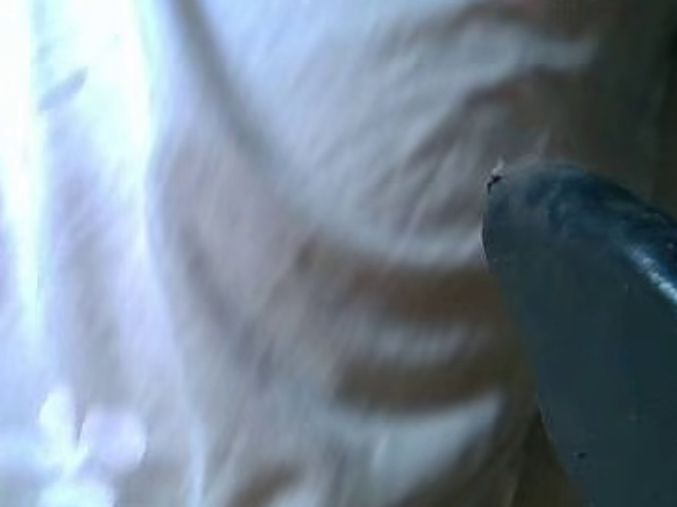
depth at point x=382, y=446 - 0.189 m.
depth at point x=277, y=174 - 0.227 m.
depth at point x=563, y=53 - 0.256 m.
